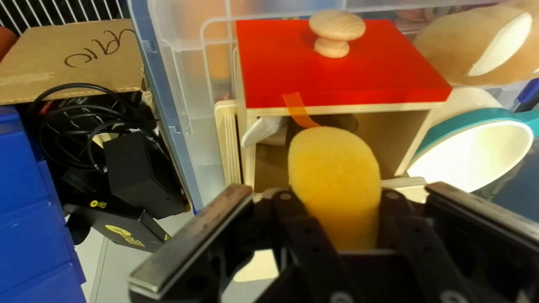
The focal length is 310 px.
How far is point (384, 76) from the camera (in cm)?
17.6
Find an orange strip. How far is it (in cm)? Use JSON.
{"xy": [300, 110], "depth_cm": 16.6}
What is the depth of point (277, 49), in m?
0.19
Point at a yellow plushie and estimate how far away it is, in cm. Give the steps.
Location: (334, 176)
Opposite edges: (288, 174), (379, 168)
Span in the image = √((379 − 288)² + (174 − 168)²) = 91 px
Physical span ≈ 4.0 cm
Distance = focal length × physical span ÷ span in the image = 310 × 4.0 ÷ 91 = 13.6 cm
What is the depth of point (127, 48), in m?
0.49
